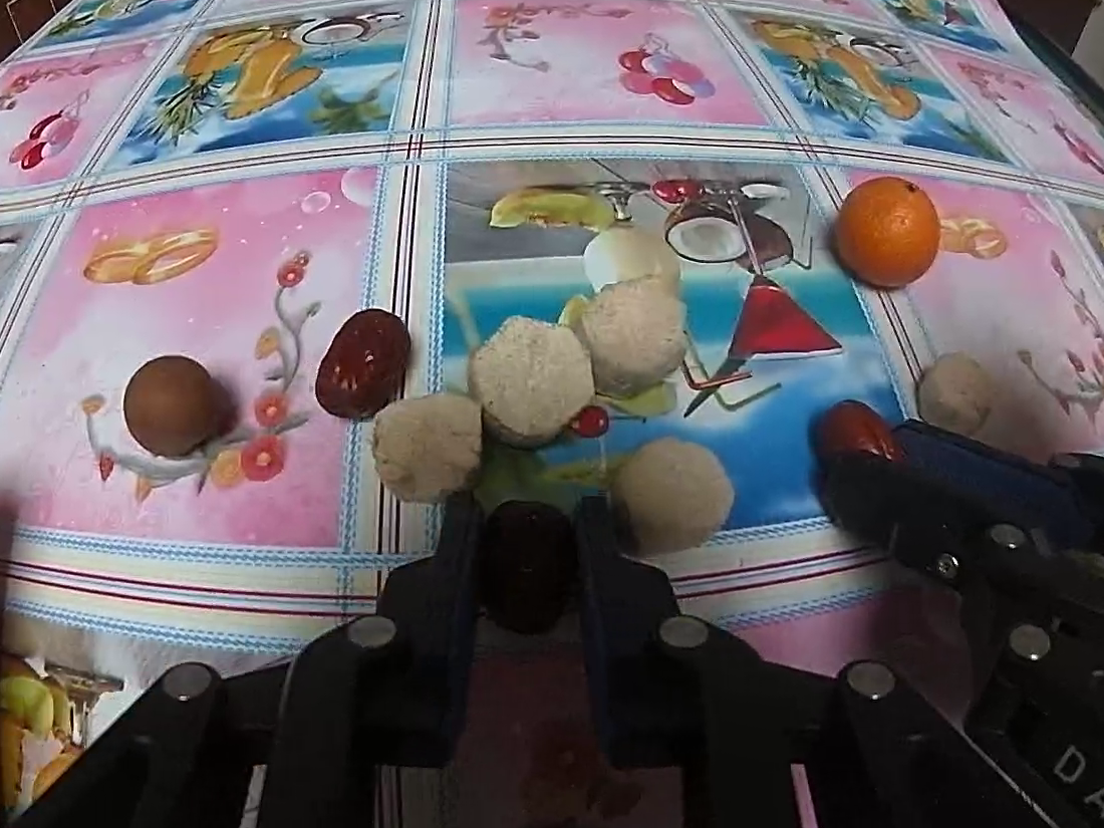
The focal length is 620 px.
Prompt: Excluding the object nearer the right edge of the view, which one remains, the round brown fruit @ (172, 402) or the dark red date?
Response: The round brown fruit.

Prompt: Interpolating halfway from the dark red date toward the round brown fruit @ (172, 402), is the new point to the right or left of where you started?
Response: Left.

